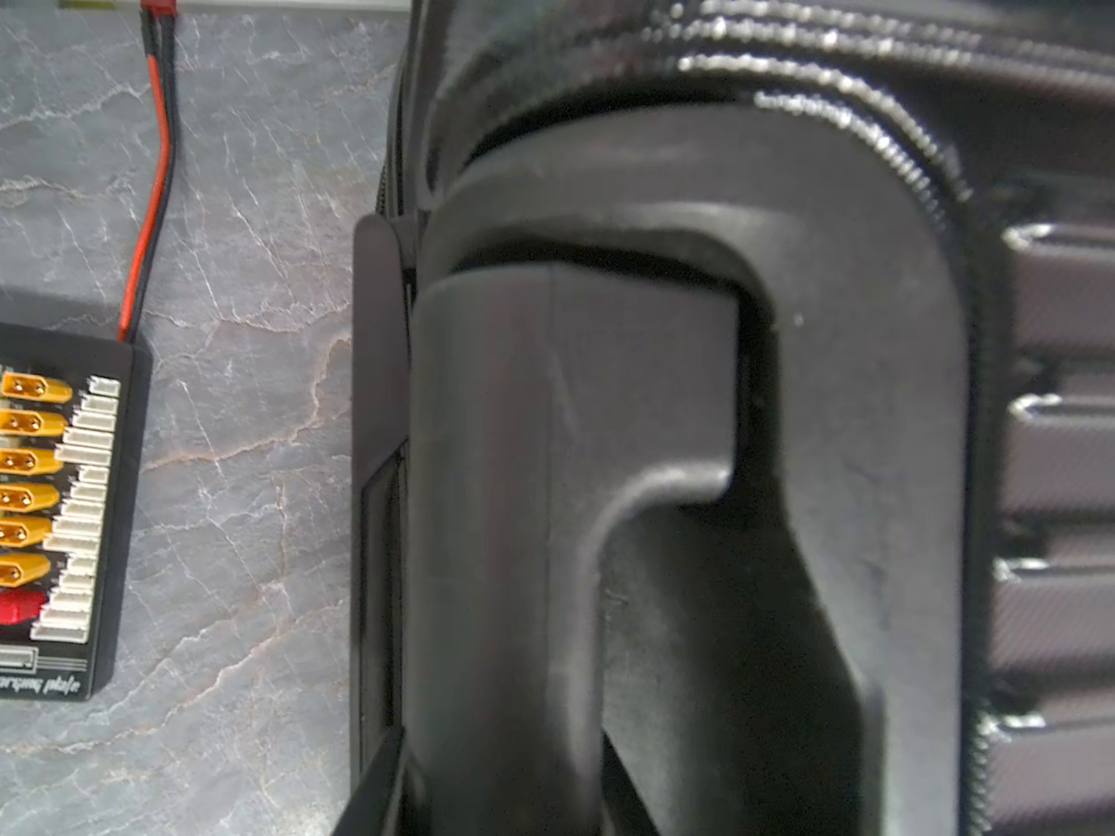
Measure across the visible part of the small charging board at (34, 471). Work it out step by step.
Actual size ≈ 13.8 cm
Edges: (4, 696), (53, 332)
Size in the image = sqrt((53 - 4)^2 + (696 - 332)^2) = 367 px
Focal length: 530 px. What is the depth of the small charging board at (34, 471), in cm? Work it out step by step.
Depth = focal length * actual size / size in the image = 530 * 13.8 / 367 = 19.9 cm
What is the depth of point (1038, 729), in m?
0.082
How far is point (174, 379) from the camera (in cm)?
23.8
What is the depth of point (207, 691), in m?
0.246
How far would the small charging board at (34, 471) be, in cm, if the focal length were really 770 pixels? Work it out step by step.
Depth = focal length * actual size / size in the image = 770 * 13.8 / 367 = 29.0 cm
